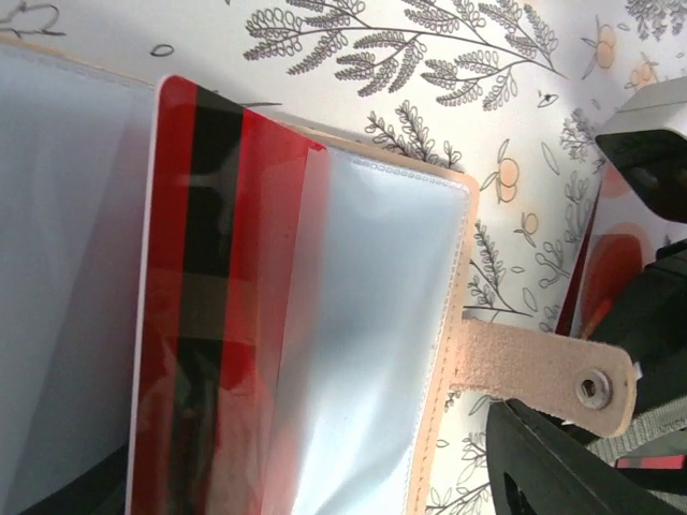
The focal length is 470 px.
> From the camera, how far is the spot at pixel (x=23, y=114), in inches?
It's roughly 3.0in from the lens.
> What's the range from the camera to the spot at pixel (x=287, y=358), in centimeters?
Somewhere near 10.6cm.
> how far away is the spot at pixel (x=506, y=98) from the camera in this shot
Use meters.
Roughly 0.140m.
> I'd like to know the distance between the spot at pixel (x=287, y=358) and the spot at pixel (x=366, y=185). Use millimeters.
They're about 45mm apart.
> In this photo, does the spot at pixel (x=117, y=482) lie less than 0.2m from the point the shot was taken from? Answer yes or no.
yes
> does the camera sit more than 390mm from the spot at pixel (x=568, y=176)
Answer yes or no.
no
